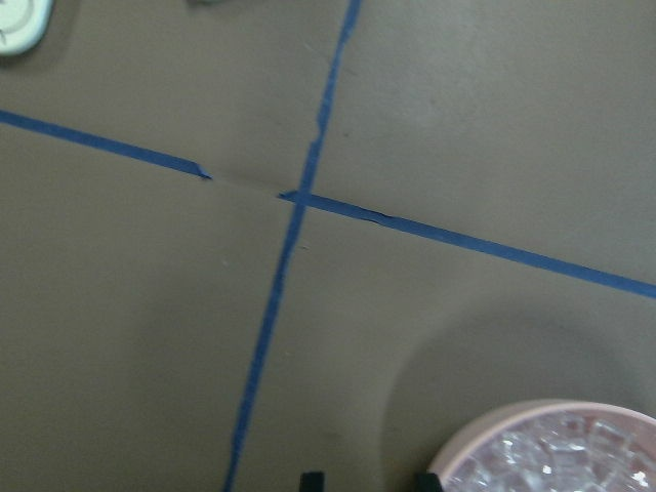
What's the distance from my viewpoint to the spot at (x=54, y=195), in mm? Digits only.
376
How far is the spot at (x=627, y=272) from me, looking through this camera, in mm? Digits only.
372
Work out how far the spot at (x=178, y=432) is from the camera's viewpoint. I need it in mm. Digits only.
366
